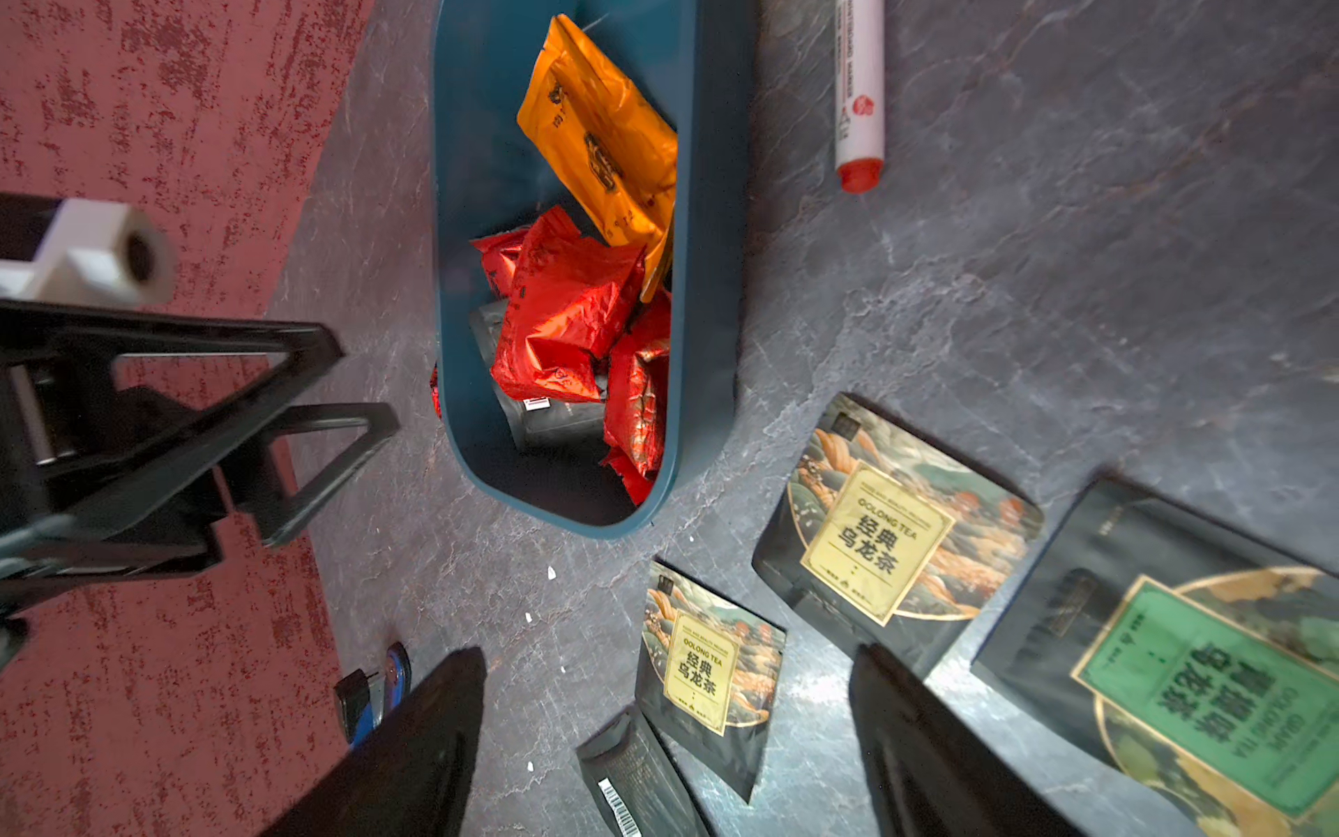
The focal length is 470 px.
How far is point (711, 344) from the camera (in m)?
0.182
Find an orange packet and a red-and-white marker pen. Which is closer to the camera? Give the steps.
Orange packet: pixel (588, 120), depth ≈ 22.6 cm
Red-and-white marker pen: pixel (867, 85), depth ≈ 16.3 cm
Compare the depths: 16.3 < 22.6
Closer to the camera: red-and-white marker pen
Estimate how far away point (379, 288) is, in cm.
44.6
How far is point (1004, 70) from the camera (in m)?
0.152
